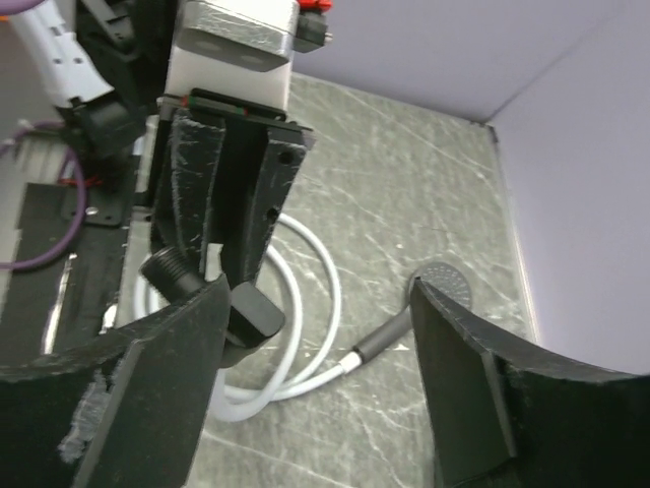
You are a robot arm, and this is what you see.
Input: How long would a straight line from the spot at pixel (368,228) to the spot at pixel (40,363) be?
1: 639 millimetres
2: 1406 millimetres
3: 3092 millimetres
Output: 1
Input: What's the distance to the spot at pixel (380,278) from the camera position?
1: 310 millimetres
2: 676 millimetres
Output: 2
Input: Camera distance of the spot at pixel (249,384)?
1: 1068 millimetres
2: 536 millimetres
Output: 2
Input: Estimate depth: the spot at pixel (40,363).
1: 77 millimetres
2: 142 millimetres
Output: 1
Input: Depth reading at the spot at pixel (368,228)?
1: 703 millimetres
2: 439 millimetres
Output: 1
